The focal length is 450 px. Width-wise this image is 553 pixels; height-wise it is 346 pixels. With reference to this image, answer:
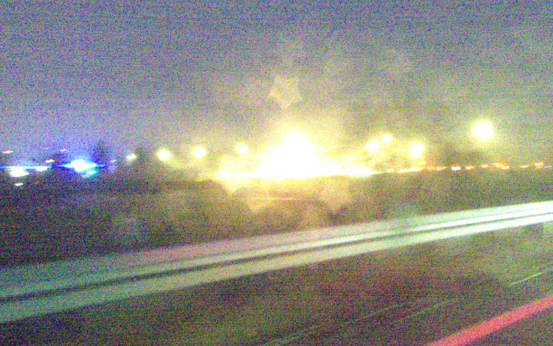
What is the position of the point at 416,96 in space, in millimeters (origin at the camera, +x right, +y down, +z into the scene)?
(22854, -12083, 72993)

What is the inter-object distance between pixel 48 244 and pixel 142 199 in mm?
39007

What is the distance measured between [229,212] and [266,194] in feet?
72.3

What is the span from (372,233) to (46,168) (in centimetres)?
5638

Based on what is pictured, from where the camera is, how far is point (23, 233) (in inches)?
1620

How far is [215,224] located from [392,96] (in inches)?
1729

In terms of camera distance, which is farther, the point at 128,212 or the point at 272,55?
the point at 128,212

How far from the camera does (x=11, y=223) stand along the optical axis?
47.8m

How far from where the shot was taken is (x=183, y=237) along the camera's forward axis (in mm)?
38206

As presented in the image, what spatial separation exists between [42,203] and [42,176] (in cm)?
545

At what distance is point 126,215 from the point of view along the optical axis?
54.9m

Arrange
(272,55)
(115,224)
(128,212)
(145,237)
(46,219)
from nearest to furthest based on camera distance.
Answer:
(272,55) < (145,237) < (115,224) < (46,219) < (128,212)

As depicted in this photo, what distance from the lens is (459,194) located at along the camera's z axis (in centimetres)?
1478

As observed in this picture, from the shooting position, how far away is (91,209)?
6072 centimetres

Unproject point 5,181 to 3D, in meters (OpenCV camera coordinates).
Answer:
(-47.21, 1.32, 78.90)

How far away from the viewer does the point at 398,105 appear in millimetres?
74188

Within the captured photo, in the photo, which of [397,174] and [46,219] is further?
[397,174]

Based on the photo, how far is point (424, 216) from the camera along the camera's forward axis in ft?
42.3

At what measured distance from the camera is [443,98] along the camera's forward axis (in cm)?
7485

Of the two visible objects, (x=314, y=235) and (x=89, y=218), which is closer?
(x=314, y=235)

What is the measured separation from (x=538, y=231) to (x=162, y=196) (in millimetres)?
73325

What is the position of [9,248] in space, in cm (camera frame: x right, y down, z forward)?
(-1959, 529, 3347)

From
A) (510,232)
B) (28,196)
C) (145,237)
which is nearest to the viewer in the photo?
(510,232)
